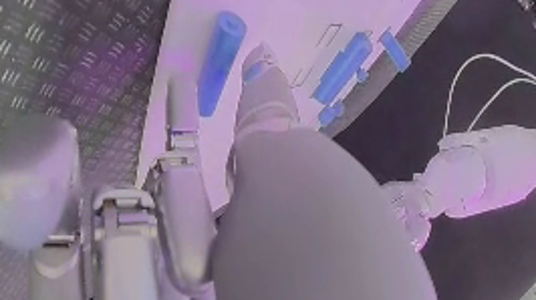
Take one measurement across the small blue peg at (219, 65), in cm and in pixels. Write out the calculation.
Real size ~ 5.0 cm
Endpoints: (205, 118), (233, 15)
Size in pixels = sqrt((233 - 205)**2 + (118 - 15)**2) = 107 px
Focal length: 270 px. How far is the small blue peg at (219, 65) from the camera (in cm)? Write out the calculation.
Depth = focal length * real size / size in pixels = 270 * 5.0 / 107 = 12.6 cm
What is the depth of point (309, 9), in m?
0.16
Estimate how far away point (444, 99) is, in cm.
66.5
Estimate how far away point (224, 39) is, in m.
0.12
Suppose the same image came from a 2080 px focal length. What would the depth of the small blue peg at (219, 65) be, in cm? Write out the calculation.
Depth = focal length * real size / size in pixels = 2080 * 5.0 / 107 = 97.2 cm
